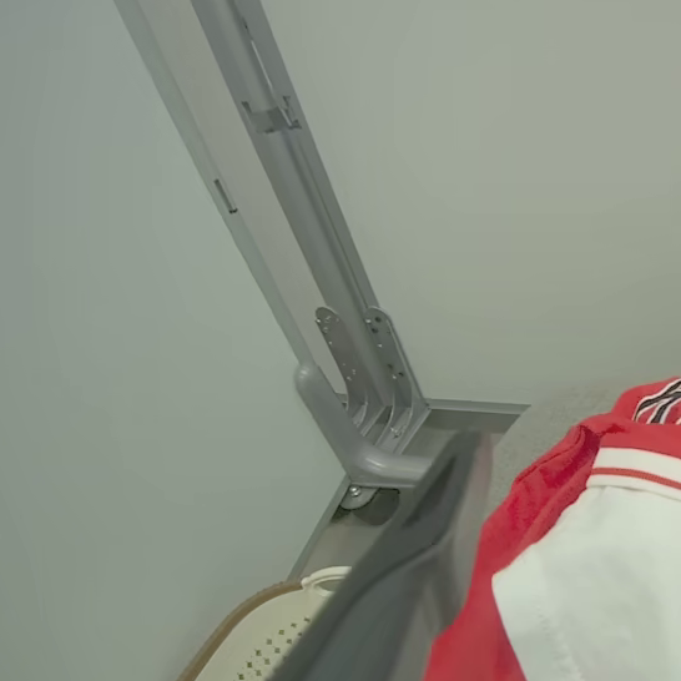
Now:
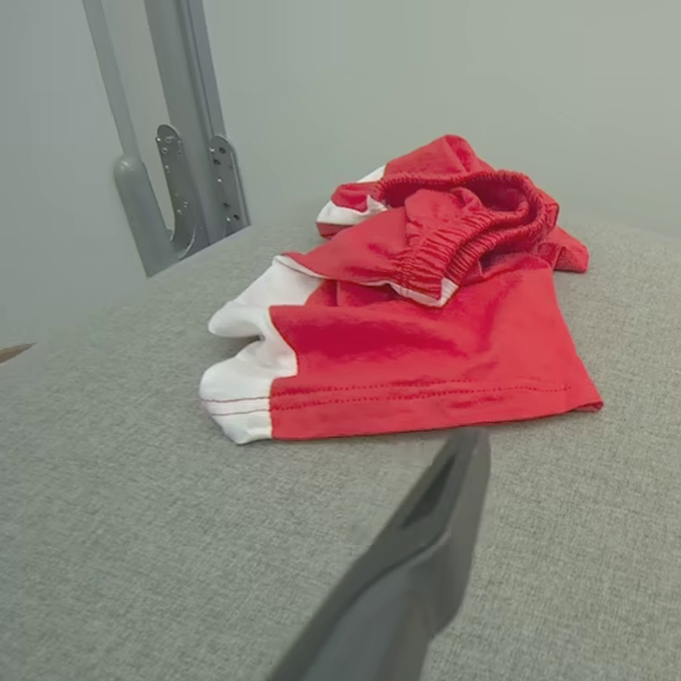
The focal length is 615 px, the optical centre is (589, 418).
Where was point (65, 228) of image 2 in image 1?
[268, 452]
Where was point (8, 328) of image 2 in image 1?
[244, 562]
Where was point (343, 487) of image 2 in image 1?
out of view
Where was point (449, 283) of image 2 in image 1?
out of view
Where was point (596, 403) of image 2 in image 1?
out of view
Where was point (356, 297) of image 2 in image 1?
hidden
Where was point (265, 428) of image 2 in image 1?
out of view
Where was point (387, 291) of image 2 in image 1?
out of view
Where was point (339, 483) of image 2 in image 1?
out of view
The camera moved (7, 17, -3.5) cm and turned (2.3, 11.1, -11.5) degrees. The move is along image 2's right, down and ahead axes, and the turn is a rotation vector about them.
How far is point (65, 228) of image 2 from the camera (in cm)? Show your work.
Match in image 1: (268, 452)
Lens distortion: too large to triangulate
Estimated depth ≈ 59.4 cm
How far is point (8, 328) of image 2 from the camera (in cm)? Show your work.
Match in image 1: (244, 562)
Lens distortion: too large to triangulate
Estimated depth ≈ 56.0 cm
